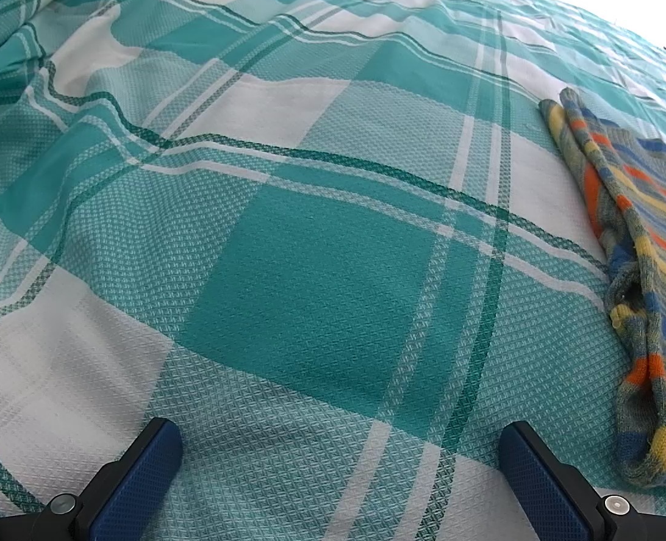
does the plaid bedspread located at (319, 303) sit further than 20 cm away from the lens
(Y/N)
N.
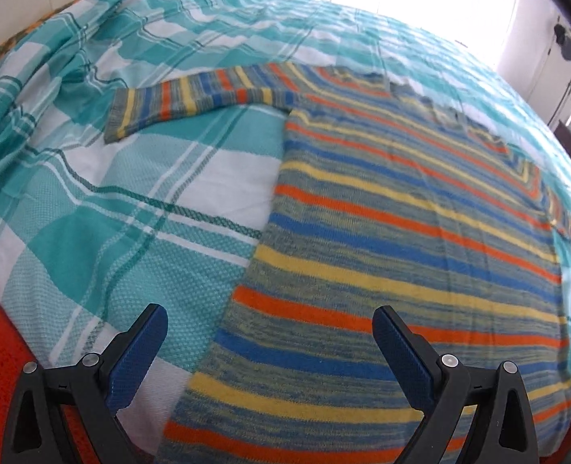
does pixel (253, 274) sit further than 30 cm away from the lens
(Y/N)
N.
